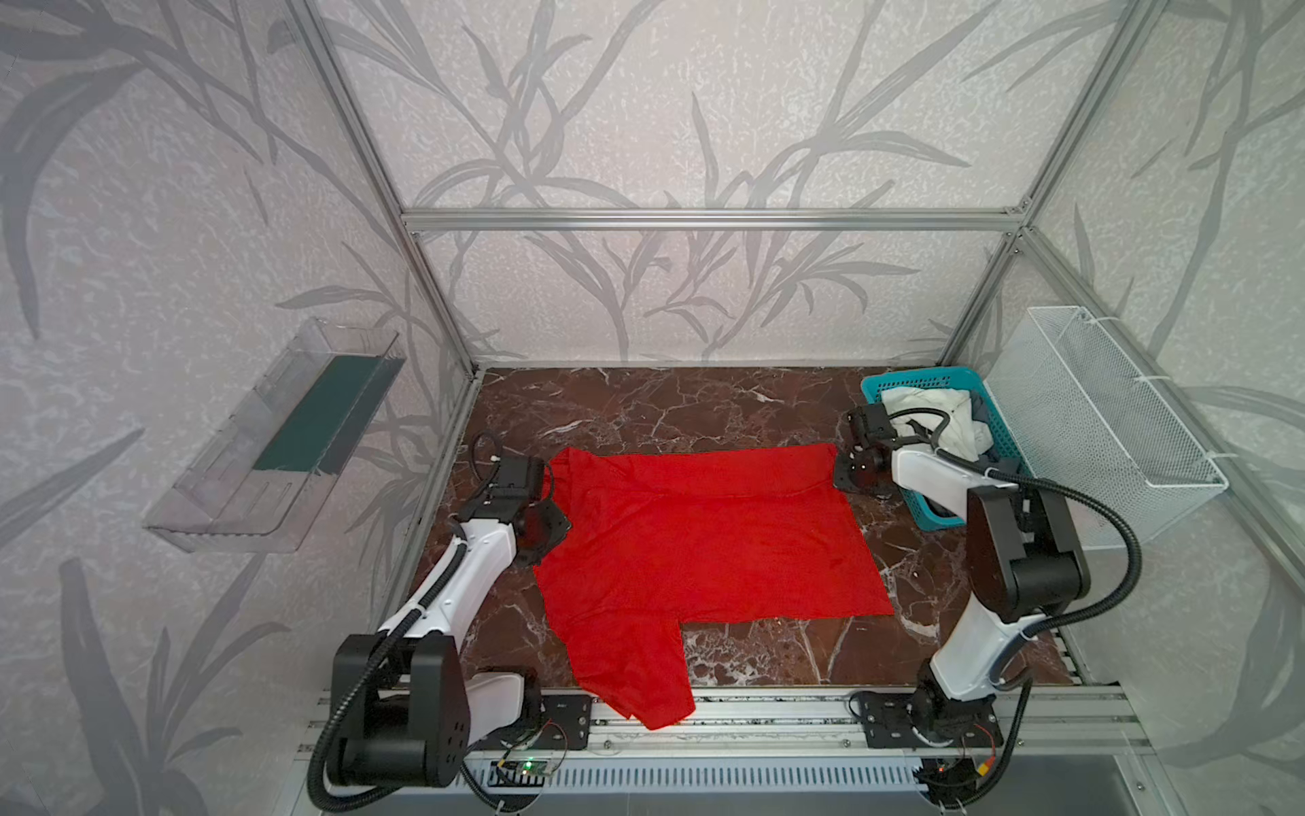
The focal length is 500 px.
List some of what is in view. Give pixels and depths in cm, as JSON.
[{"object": "aluminium frame", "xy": [411, 221], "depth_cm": 96.4}, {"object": "green circuit board", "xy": [503, 773], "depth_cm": 72.9}]
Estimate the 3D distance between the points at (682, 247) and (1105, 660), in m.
1.043
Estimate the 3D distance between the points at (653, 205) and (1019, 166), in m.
0.680
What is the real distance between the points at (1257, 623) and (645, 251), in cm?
107.3
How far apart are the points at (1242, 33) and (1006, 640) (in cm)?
79.9
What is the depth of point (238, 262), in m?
0.641
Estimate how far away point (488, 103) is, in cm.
83.4
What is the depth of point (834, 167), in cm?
92.3
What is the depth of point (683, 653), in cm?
81.7
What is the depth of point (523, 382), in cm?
121.6
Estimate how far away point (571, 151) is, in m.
0.899
